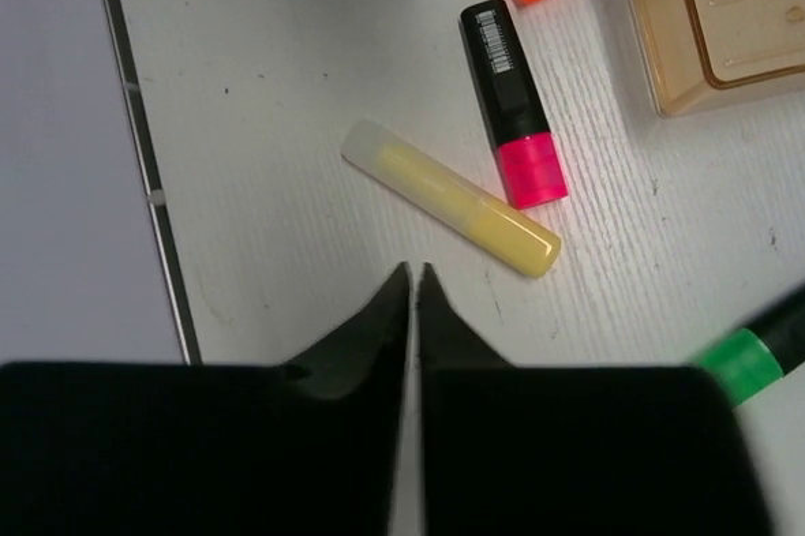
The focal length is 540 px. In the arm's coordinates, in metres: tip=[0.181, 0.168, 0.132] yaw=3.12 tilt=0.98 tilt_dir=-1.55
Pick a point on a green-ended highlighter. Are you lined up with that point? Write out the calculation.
Green-ended highlighter: at (793, 332)
Spot straight below the gripper: (440, 270)
Offset right in the picture ≈ 0.163 m
Offset up in the picture ≈ -0.027 m
Picture right, in the arm's axes = (cos(yaw), sin(yaw)) = (cos(3.12), sin(3.12)) = (-1.000, 0.022)
Picture up, in the arm's axes = (-sin(yaw), cos(yaw)) = (-0.022, -1.000)
Move = offset right × picture right + offset up × picture up = 0.163 × (-1.000, 0.022) + (-0.027) × (-0.022, -1.000) = (-0.162, 0.031) m
Goal = tip + move = (0.181, 0.168) + (-0.162, 0.031) = (0.019, 0.199) m
Distance to move = √((-0.162)² + 0.031²) = 0.165 m
Lined up (within 0.02 m)? 0.165 ≥ 0.02, so no
